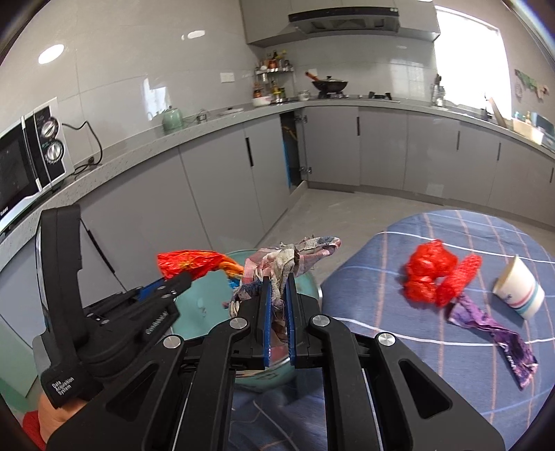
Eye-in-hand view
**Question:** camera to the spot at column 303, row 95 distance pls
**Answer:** 1.5 m

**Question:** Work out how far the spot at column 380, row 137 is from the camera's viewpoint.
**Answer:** 1.4 m

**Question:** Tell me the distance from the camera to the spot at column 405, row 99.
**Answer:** 1.4 m

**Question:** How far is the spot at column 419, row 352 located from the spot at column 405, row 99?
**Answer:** 2.1 m

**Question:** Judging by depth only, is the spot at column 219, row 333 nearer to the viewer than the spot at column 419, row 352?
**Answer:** Yes

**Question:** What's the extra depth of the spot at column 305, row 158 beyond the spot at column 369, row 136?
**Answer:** 0.3 m

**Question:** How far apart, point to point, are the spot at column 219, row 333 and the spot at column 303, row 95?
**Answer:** 1.9 m

